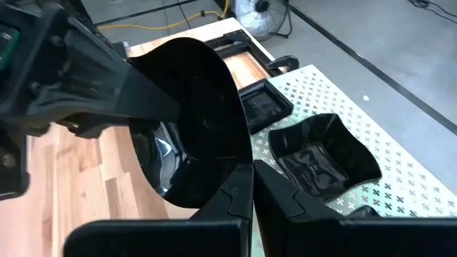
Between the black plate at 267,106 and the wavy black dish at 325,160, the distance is 9.7 cm.
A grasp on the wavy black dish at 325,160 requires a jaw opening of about 8.1 cm.
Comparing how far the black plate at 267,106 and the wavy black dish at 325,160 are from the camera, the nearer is the wavy black dish.
